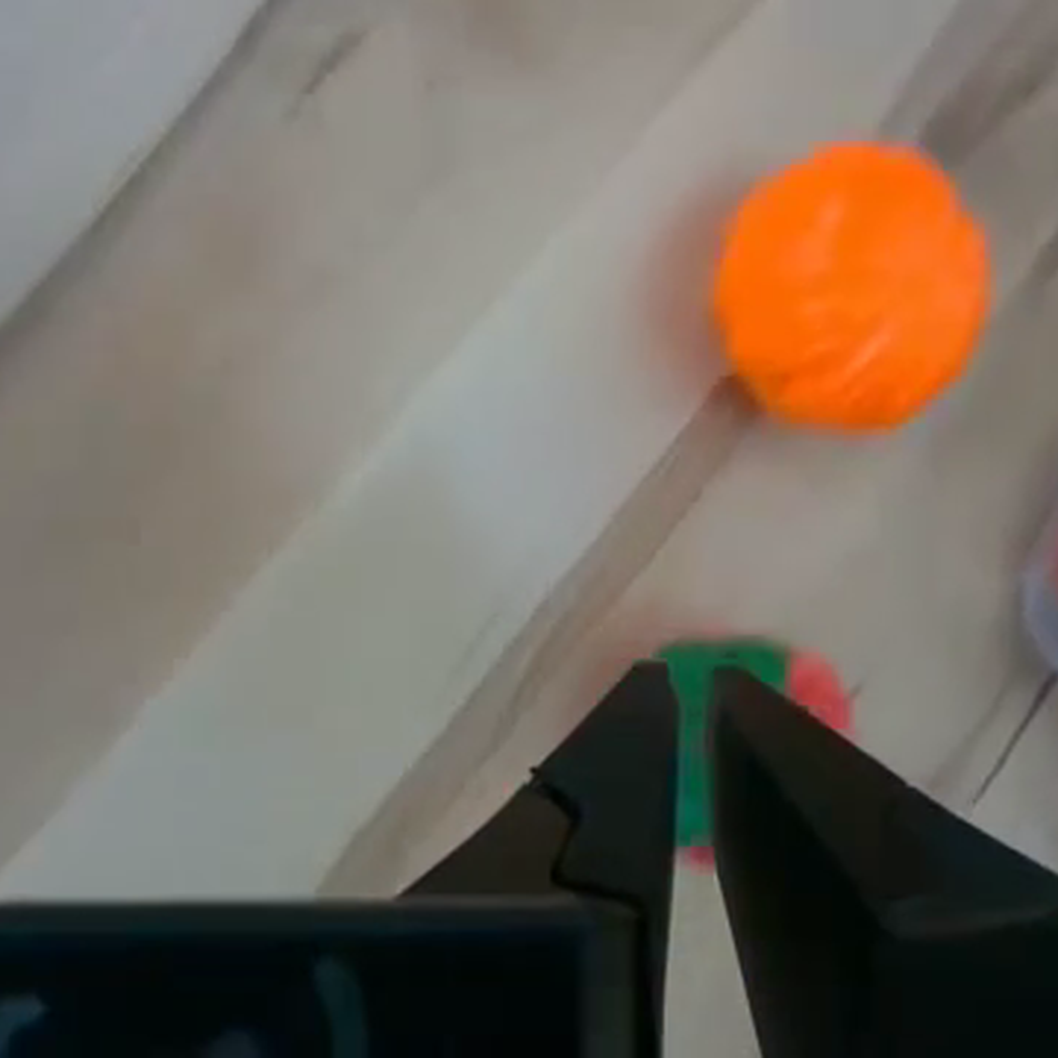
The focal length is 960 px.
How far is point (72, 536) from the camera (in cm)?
14.5
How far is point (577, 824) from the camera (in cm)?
6.8
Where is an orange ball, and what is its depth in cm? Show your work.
Pixel: (850, 286)
Opposite edges: (730, 369), (967, 211)
Span in pixels = sqrt((967 - 730)^2 + (369 - 211)^2) = 285 px
Physical span: about 5.0 cm
Depth = focal length * physical span / span in pixels = 960 * 5.0 / 285 = 16.8 cm
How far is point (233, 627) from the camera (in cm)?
15.8
